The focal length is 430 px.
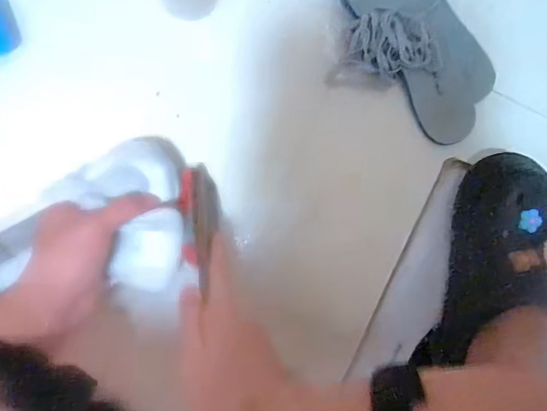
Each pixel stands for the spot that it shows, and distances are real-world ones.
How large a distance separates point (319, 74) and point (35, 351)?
0.331m

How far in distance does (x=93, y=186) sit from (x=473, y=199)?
35.6cm

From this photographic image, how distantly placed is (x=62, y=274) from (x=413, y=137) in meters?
0.335

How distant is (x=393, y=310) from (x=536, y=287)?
0.436 ft

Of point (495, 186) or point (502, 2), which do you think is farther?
point (502, 2)

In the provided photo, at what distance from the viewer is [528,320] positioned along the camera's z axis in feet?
1.230

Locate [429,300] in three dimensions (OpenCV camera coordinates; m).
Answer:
(0.162, 0.099, 0.440)

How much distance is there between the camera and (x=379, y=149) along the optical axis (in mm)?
431

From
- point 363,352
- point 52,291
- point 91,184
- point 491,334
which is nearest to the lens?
point 52,291

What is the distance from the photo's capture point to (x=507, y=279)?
392mm

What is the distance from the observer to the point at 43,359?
281 millimetres

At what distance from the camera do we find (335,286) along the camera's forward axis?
0.450m

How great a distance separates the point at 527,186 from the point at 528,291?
0.310 ft

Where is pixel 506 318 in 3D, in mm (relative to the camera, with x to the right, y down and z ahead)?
(215, 104, 389)

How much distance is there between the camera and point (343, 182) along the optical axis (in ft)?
1.441

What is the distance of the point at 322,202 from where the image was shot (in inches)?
17.55

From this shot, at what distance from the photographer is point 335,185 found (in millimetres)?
441

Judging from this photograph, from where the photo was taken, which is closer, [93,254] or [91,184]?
[93,254]

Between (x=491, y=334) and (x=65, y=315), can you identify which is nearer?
(x=65, y=315)

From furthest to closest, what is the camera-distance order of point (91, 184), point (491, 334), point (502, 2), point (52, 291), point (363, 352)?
point (502, 2)
point (363, 352)
point (491, 334)
point (91, 184)
point (52, 291)

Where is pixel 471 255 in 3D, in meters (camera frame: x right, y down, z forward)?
(0.196, 0.050, 0.419)

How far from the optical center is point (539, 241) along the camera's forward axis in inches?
14.75

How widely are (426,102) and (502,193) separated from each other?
114 mm
